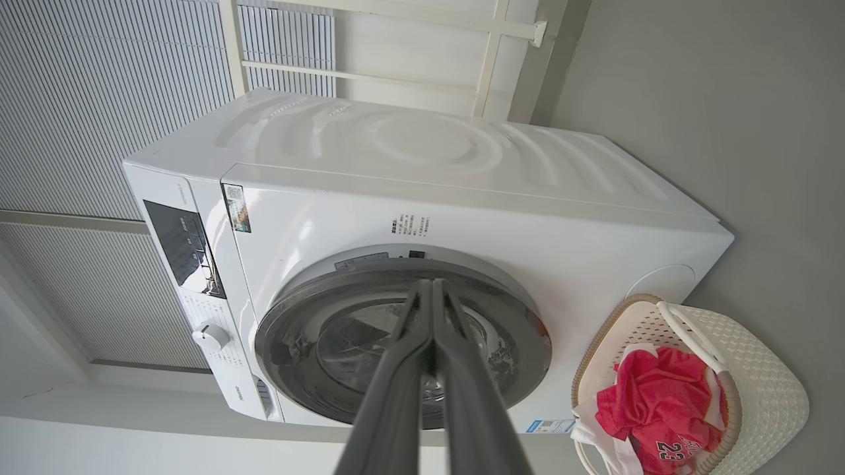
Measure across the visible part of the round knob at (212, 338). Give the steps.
Physical size ~ 5.0 cm
Edge pixels: (197, 328), (224, 346)
Size in the image = sqrt((224 - 197)**2 + (346 - 328)**2) = 32 px
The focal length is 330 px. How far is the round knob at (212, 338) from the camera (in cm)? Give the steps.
Distance from the camera = focal length * physical size / size in the image = 330 * 5.0 / 32 = 51.6 cm
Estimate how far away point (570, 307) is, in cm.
49.8
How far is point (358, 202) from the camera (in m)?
0.393
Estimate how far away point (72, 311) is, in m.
1.743
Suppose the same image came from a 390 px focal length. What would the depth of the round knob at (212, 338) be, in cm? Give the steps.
Distance from the camera = focal length * physical size / size in the image = 390 * 5.0 / 32 = 60.9 cm
